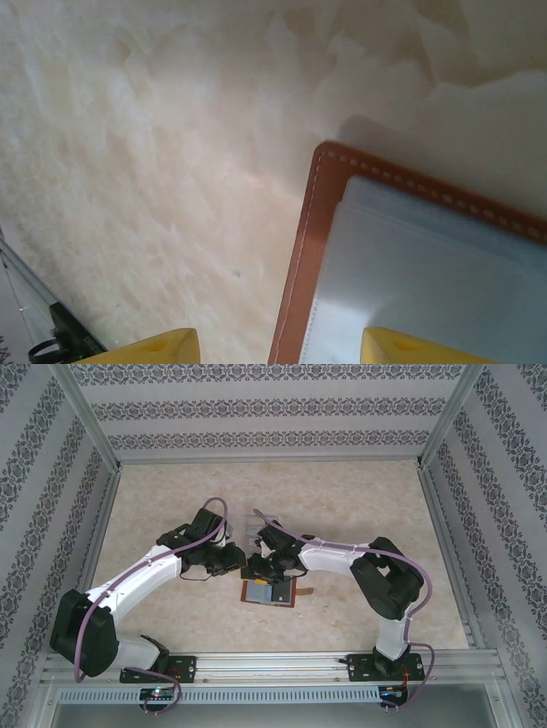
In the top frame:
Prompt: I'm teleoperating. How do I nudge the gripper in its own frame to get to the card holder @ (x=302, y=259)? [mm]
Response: 7 mm to the right, 6 mm up and 31 mm forward

